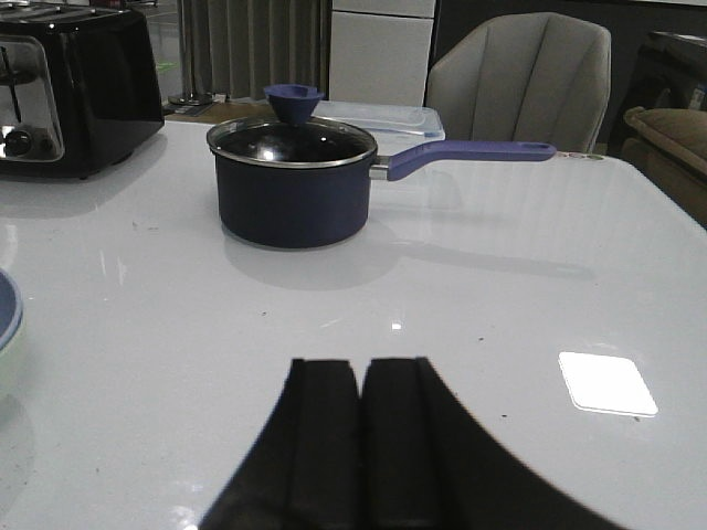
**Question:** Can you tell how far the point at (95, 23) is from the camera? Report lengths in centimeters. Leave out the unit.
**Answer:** 63.9

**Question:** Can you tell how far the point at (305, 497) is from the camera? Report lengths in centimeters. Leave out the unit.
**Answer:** 7.4

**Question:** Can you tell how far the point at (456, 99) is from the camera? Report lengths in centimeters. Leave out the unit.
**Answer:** 151.9

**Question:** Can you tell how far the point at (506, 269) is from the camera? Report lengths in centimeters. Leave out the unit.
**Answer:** 52.7

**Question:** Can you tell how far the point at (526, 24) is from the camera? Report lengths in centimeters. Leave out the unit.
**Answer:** 147.2

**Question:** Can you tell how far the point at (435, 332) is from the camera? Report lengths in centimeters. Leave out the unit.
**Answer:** 43.0

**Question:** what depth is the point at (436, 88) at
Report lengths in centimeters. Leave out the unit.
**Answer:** 149.6

